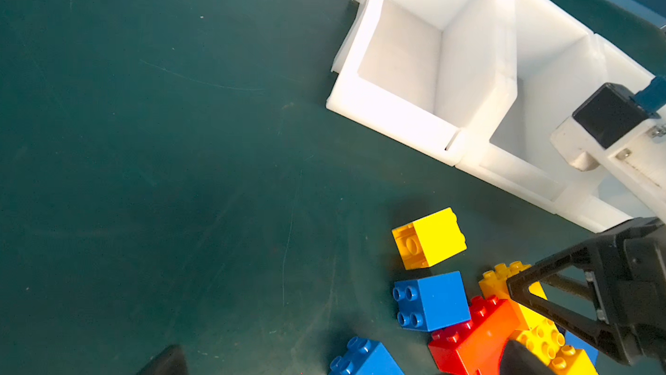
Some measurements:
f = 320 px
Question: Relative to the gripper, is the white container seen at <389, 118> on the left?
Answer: No.

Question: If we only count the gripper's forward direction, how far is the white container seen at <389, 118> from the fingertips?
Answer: Approx. 173 millimetres.

